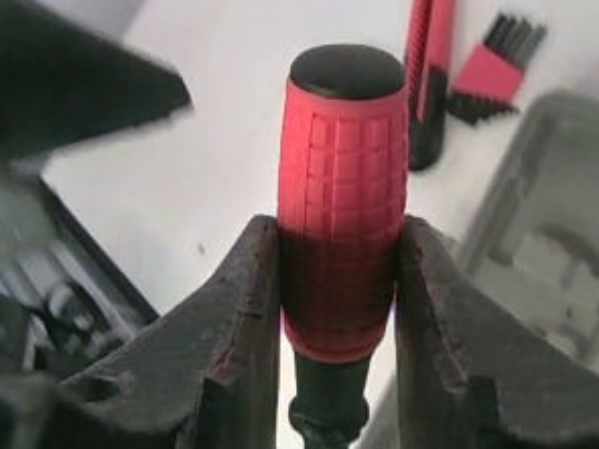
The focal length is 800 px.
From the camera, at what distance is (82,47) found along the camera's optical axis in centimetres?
23.1

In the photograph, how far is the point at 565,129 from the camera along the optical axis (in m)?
0.357

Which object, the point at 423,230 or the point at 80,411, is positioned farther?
the point at 423,230

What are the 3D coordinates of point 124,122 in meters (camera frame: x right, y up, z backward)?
(-0.052, 0.031, -0.239)

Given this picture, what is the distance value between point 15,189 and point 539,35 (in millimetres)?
303

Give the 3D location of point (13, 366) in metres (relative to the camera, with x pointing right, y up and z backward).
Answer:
(-0.148, -0.072, -0.430)

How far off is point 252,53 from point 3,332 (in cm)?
24.2

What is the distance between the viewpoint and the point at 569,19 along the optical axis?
38.0cm

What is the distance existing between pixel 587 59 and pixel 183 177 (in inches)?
11.36

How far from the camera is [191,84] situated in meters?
0.584

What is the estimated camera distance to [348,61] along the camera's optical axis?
0.125 meters

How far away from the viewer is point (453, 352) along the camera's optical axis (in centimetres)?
8.6

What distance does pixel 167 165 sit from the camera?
56.9 centimetres

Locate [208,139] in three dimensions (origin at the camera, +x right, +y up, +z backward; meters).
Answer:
(-0.062, 0.060, -0.548)

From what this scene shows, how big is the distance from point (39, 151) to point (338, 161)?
0.503ft

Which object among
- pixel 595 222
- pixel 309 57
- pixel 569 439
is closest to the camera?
pixel 569 439

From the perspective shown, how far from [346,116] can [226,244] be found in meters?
0.385

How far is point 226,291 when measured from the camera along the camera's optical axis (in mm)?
106

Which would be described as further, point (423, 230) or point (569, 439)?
point (423, 230)

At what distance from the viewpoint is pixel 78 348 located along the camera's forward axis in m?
0.547

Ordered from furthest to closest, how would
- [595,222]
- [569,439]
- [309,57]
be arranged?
[595,222], [309,57], [569,439]

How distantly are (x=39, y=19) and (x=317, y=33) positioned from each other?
0.297 m

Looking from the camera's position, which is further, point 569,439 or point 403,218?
point 403,218
